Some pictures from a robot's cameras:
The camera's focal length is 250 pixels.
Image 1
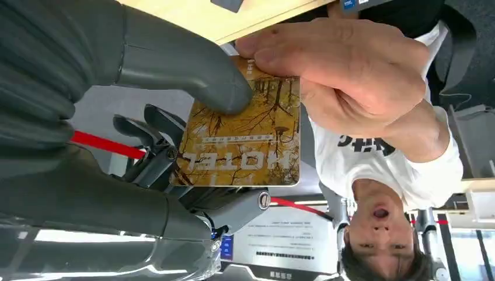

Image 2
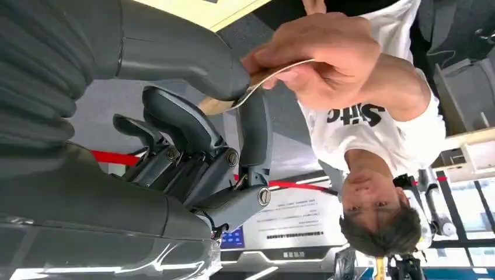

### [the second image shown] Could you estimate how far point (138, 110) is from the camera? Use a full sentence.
The camera's distance to point (138, 110) comes out to 2.39 metres.

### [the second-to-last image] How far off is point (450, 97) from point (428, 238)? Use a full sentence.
Measured point to point, point (428, 238) and point (450, 97) are 1.32 metres apart.

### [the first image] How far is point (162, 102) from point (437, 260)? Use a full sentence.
The distance of point (162, 102) from point (437, 260) is about 2.43 metres.

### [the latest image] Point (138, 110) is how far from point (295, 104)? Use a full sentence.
The vector from point (295, 104) to point (138, 110) has a length of 1.58 metres.

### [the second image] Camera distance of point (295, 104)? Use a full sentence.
The range from the camera to point (295, 104) is 2.72 metres.

